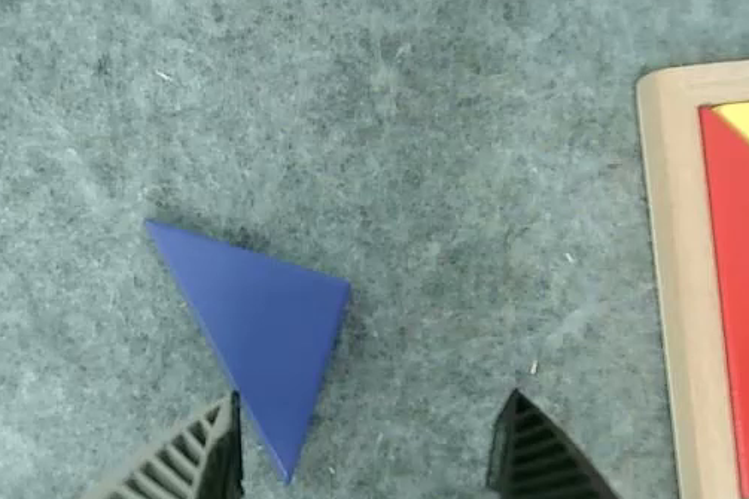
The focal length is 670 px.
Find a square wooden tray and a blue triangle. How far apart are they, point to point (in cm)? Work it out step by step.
Square wooden tray: pixel (670, 265), depth ≈ 16.6 cm
Blue triangle: pixel (261, 326), depth ≈ 14.9 cm
Gap across the image ≈ 10.1 cm
Depth gap = 16.6 − 14.9 = 1.7 cm
Straight-line distance = √(gap across the image² + depth gap²) = √(10.1² + 1.7²) = 10.2 cm
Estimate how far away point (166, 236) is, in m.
0.147
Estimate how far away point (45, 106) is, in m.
0.154
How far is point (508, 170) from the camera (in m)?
0.167
